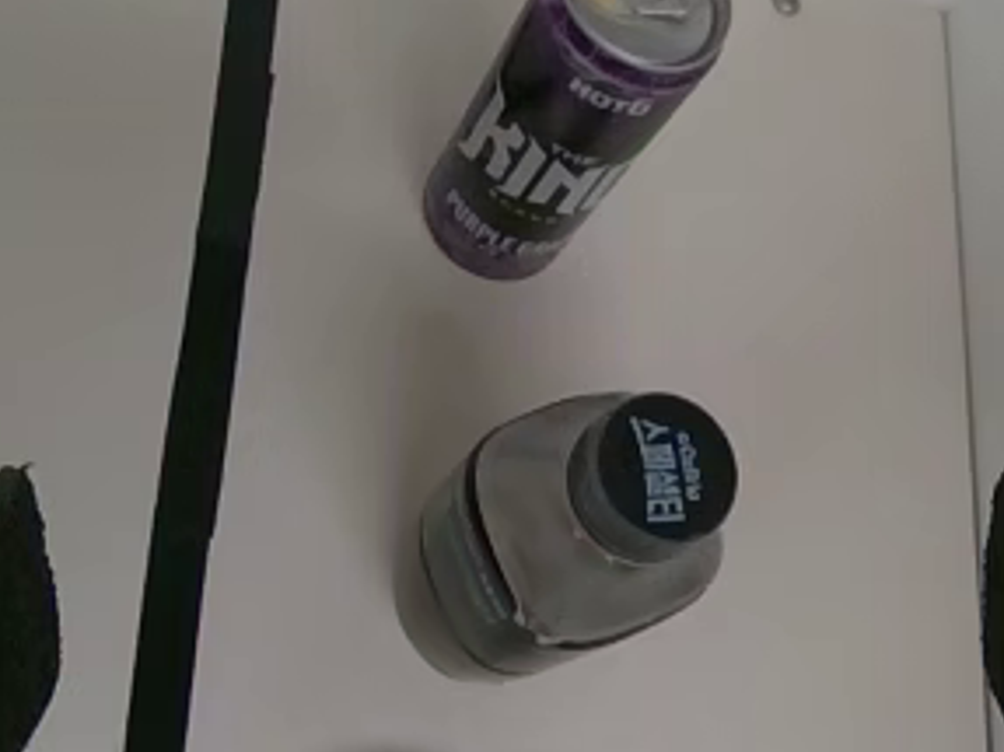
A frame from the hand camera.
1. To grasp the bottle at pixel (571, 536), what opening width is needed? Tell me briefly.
0.064 m, roughly.
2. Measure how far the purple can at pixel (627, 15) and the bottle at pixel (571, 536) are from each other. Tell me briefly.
Straight line: 0.153 m.
